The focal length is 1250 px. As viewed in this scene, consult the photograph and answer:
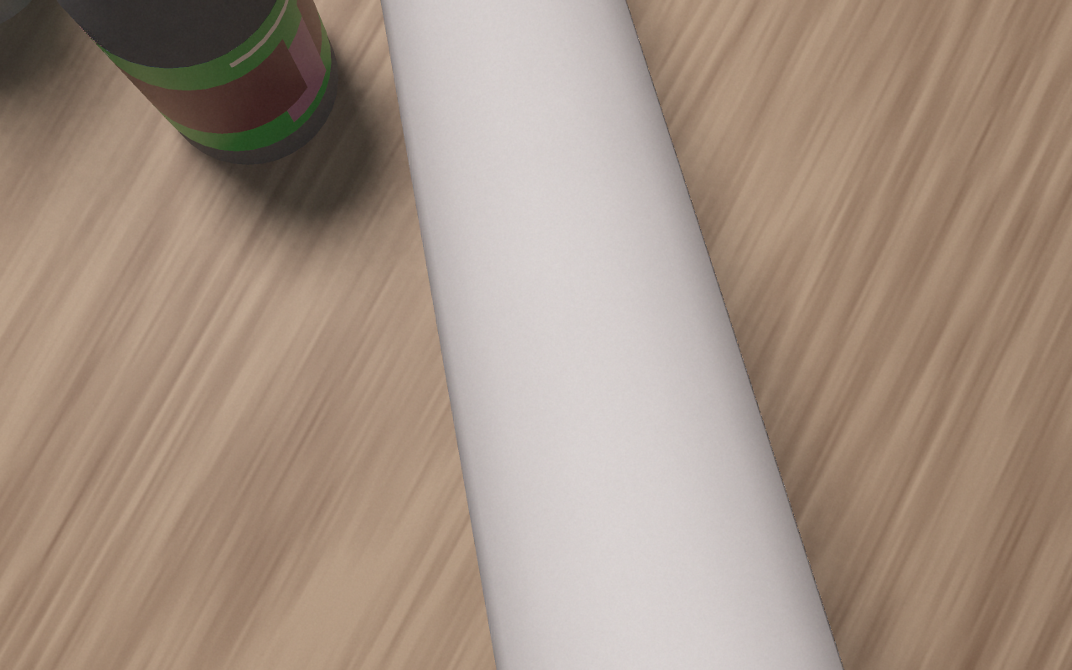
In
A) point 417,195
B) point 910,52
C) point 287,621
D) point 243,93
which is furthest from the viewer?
point 910,52

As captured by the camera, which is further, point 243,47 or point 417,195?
point 243,47

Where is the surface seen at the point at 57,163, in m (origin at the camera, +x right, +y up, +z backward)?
(-0.140, 0.050, -0.365)

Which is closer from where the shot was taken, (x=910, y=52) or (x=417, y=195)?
(x=417, y=195)

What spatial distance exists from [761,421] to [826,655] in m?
0.032

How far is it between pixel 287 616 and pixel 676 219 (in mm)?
217

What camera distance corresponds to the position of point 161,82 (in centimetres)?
29.4

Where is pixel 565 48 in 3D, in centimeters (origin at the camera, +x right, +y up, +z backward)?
(0.4, 4.3, -18.8)

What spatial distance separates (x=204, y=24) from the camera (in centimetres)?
26.8

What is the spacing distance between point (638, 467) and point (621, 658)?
0.91 inches

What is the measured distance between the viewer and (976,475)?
0.357 metres

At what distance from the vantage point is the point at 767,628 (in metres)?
0.141

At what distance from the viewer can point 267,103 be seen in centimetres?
32.3

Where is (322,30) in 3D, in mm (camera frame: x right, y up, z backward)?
(-58, 83, -342)

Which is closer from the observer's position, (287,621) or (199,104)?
(199,104)

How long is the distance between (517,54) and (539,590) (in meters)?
0.082

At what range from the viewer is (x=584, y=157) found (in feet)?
0.576

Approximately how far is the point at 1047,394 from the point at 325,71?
0.740 ft

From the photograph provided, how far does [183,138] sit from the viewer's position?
1.204 feet

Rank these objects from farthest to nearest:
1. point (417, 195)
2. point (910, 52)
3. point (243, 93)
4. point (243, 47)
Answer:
point (910, 52) → point (243, 93) → point (243, 47) → point (417, 195)

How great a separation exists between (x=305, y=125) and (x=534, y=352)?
0.213 meters

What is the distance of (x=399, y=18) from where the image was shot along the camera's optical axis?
0.681 feet

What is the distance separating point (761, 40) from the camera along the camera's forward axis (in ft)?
1.224
